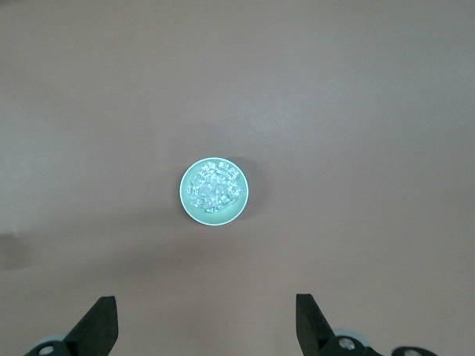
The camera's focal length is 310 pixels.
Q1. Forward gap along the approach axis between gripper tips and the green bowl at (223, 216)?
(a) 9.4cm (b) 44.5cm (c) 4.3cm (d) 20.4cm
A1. b

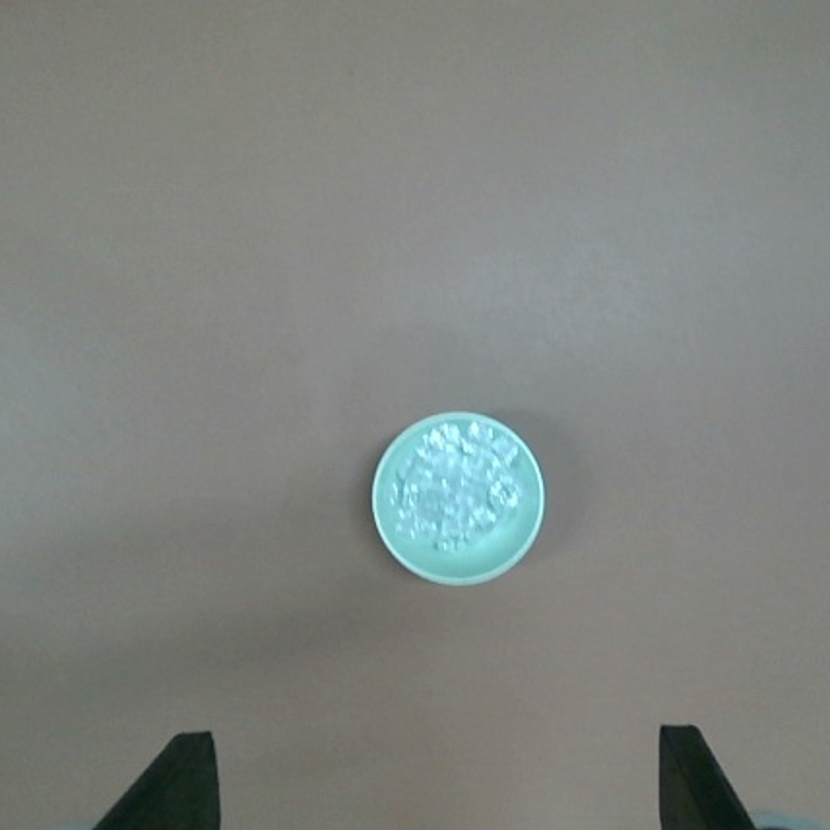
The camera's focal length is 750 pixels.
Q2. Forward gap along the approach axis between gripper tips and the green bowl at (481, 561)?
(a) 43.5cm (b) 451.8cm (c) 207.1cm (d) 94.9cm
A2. a

